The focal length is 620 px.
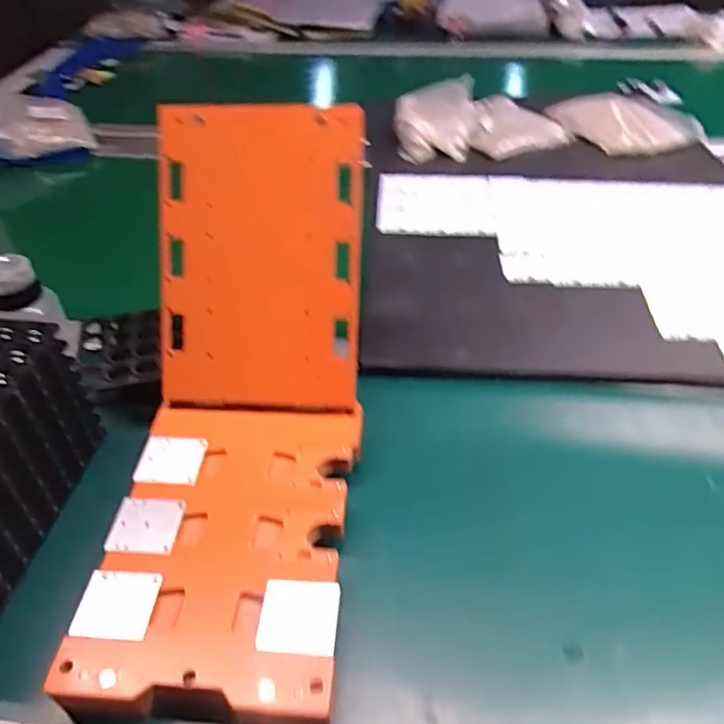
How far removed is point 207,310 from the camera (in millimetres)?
510

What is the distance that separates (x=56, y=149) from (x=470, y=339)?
0.73 m

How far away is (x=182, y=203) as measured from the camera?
498 mm

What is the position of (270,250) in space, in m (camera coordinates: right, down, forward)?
(-0.072, -0.088, 0.496)

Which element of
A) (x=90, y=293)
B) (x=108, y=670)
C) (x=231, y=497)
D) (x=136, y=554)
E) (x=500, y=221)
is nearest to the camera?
(x=108, y=670)

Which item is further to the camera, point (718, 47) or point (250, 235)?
point (718, 47)

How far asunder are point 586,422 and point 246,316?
0.32 m

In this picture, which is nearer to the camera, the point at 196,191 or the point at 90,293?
the point at 196,191

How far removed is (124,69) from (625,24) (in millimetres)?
1058

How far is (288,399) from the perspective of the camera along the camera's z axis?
0.51 meters

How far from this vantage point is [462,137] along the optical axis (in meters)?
0.92

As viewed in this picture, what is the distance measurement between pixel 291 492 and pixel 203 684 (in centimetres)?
14.4

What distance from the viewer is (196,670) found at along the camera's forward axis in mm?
361

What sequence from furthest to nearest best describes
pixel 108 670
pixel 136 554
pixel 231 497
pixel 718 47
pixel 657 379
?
pixel 718 47, pixel 657 379, pixel 231 497, pixel 136 554, pixel 108 670

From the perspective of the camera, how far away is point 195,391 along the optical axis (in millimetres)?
517

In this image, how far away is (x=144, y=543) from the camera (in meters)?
0.43

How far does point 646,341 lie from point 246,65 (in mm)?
1105

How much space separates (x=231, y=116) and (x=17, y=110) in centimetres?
74.0

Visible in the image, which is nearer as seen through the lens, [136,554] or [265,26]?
[136,554]

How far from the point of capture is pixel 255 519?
17.46 inches

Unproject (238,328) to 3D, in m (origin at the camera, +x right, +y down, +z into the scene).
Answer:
(-0.102, -0.027, 0.513)

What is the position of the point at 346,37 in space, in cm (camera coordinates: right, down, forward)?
(-3.2, -66.5, 132.0)

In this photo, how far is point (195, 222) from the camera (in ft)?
1.64
